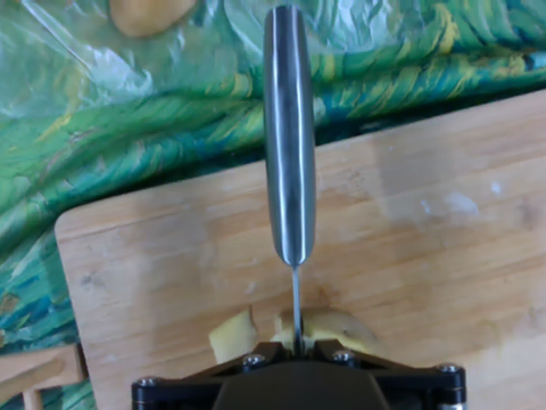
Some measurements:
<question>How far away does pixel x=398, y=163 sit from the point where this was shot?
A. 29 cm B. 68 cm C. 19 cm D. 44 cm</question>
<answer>A</answer>
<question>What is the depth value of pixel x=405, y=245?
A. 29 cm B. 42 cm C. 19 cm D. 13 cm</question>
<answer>A</answer>
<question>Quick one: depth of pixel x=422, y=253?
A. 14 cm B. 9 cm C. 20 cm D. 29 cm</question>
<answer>D</answer>
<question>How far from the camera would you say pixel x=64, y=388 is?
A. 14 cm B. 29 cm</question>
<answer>B</answer>
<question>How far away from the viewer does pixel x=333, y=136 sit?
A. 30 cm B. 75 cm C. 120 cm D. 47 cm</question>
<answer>A</answer>
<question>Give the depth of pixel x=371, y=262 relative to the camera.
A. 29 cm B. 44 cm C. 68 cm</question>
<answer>A</answer>
